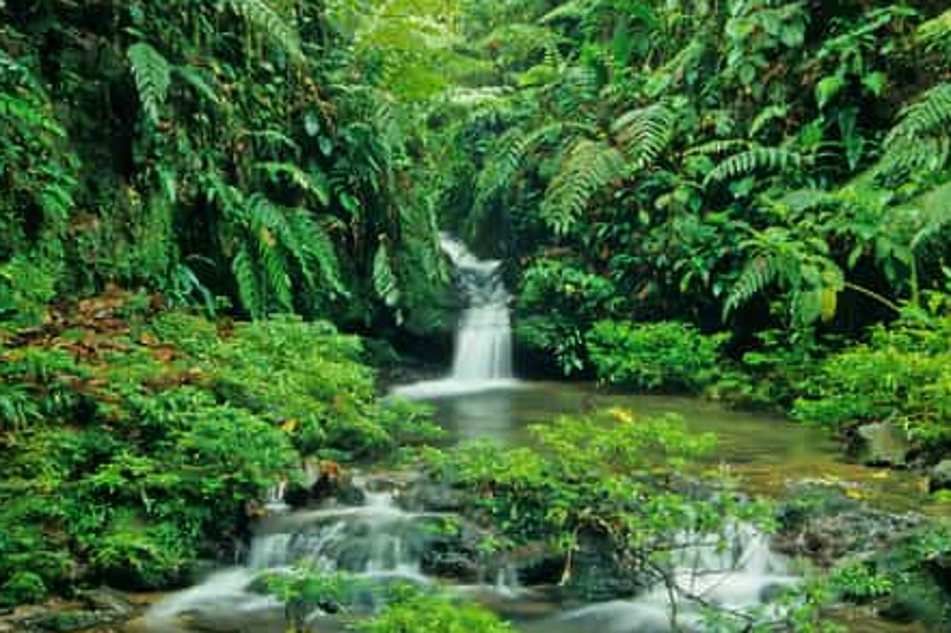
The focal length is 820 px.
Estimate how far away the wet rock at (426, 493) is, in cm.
418.4
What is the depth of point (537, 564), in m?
3.678
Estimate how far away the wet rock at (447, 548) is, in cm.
374.0
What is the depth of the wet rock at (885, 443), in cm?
476.4
